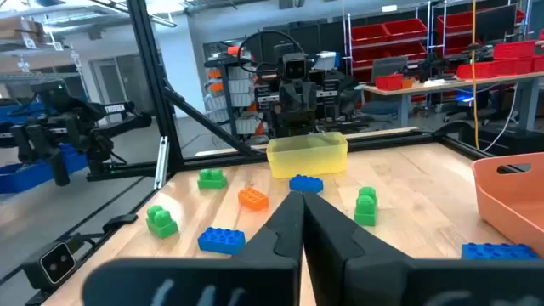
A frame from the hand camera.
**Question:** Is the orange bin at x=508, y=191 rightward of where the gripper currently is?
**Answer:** yes

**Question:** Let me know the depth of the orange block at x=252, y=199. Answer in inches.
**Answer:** 19.9 inches

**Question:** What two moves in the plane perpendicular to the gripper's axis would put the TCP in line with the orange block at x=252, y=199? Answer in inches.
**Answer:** left by 2.0 inches; down by 7.8 inches

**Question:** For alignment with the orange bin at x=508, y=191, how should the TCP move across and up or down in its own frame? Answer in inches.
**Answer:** right by 13.1 inches; down by 5.3 inches

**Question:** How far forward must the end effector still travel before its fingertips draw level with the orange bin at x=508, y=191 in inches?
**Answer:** 10.1 inches

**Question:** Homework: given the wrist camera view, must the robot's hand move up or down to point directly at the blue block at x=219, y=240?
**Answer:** down

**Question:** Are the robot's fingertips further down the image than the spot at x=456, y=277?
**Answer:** no

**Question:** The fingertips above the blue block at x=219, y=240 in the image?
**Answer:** yes

